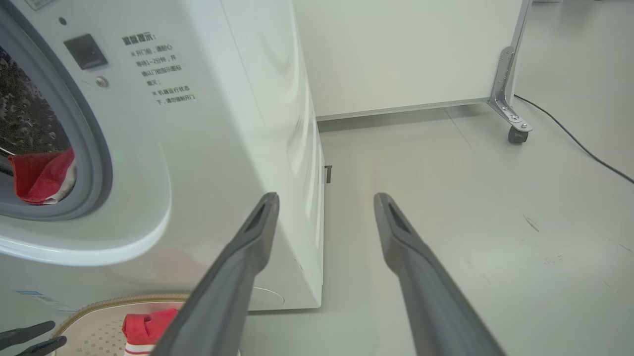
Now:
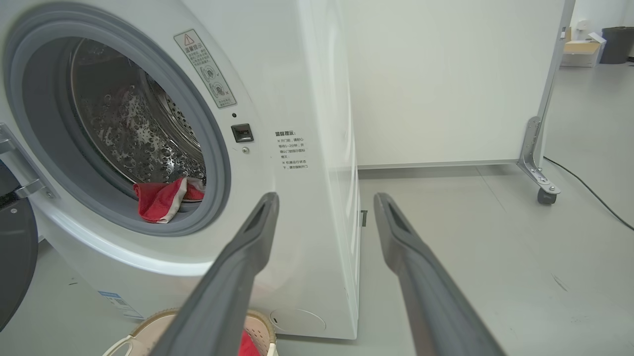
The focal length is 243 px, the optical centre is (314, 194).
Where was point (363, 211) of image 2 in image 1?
[328, 167]
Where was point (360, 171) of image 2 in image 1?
[321, 122]
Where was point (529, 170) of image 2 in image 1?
[500, 108]
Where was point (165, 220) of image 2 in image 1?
[54, 200]
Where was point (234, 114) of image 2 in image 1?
[62, 20]
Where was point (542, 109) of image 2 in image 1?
[516, 38]
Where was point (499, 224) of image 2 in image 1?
[469, 169]
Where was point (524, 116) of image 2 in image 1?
[496, 47]
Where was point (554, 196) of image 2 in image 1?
[525, 133]
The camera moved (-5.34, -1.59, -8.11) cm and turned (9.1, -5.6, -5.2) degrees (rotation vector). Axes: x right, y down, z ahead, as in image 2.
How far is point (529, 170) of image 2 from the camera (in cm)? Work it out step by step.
Match in image 1: (500, 108)
Lens distortion: too large to triangulate
Depth ≈ 77.6 cm
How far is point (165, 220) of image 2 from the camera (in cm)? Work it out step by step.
Match in image 1: (54, 200)
Lens distortion: too large to triangulate
Depth ≈ 41.0 cm
